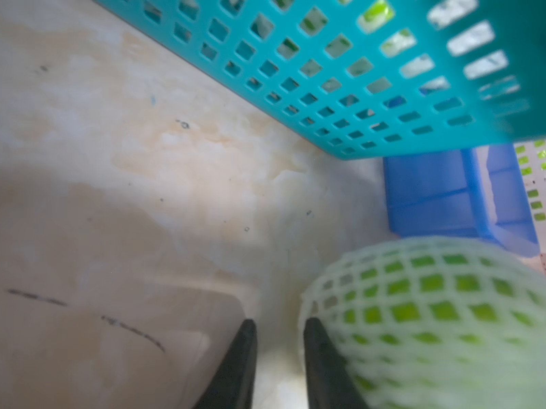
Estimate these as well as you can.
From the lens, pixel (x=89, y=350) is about 0.071 m away.
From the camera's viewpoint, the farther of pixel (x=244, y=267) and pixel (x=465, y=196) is pixel (x=465, y=196).
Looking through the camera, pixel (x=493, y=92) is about 0.072 m away.
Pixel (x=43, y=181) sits 0.073 m from the camera.
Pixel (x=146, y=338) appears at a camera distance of 0.079 m.
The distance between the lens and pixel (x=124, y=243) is 0.081 m.
